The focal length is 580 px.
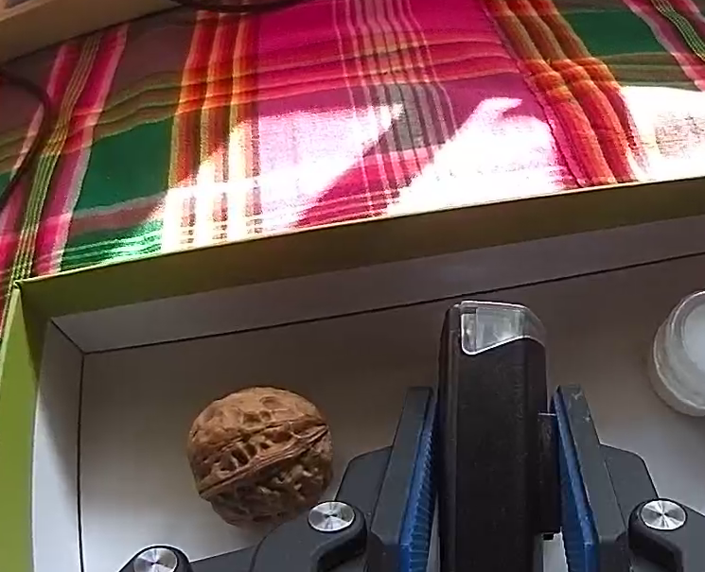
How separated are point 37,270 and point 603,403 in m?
0.17

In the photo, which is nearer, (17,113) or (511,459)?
(511,459)

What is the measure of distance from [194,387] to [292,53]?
0.13 metres

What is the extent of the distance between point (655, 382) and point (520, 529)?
5.8 centimetres

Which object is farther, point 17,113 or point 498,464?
point 17,113

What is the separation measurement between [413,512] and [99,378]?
0.10 meters

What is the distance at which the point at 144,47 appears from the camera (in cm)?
22.9

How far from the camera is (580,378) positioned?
0.13 meters

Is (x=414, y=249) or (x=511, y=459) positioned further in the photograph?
(x=414, y=249)

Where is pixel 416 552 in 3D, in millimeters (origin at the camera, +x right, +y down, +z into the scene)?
(8, 40, 81)

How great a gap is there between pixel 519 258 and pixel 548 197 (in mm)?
21

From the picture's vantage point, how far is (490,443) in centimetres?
9.8

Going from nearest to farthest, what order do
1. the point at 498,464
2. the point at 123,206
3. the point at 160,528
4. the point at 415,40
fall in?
1. the point at 498,464
2. the point at 160,528
3. the point at 123,206
4. the point at 415,40

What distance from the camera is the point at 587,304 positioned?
0.14 metres

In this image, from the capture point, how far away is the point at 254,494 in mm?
106

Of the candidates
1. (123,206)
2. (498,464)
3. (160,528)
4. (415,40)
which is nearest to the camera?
(498,464)

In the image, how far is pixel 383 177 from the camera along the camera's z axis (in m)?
0.17

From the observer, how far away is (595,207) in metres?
0.12

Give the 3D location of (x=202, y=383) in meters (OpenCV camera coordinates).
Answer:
(-0.038, 0.024, 0.140)

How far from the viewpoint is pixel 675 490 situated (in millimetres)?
112

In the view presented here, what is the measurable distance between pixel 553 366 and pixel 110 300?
10.6cm

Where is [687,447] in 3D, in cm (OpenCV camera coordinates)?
(7.6, 4.0, 11.7)

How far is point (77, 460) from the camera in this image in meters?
0.13
